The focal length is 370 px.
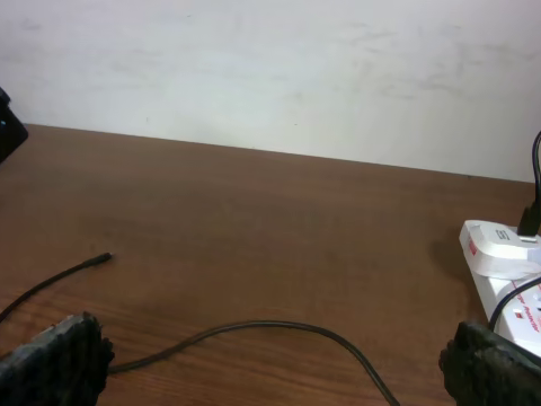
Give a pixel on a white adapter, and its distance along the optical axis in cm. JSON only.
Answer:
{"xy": [503, 244], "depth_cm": 32.1}

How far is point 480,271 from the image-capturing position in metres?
0.334

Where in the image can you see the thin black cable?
(259,324)

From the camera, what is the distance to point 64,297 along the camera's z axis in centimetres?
33.1

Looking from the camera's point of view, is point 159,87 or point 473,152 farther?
point 159,87

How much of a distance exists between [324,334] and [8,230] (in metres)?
0.365

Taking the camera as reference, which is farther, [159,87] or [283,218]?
[159,87]

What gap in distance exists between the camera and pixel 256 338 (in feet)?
0.976

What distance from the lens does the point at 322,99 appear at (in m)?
0.568

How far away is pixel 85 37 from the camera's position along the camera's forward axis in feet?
1.971

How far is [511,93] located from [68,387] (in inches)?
23.86

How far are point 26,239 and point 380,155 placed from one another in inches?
19.63

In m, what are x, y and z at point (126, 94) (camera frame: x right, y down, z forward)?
(-0.248, -0.188, 0.636)

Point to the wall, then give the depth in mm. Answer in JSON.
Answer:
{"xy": [259, 68], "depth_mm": 564}

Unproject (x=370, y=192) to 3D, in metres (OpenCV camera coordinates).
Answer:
(0.143, -0.015, 0.522)

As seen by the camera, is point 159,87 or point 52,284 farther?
point 159,87

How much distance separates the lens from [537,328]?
27.9 cm

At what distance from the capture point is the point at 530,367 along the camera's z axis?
68 millimetres

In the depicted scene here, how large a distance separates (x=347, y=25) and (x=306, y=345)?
430mm

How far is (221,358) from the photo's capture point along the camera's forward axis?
28.1 centimetres
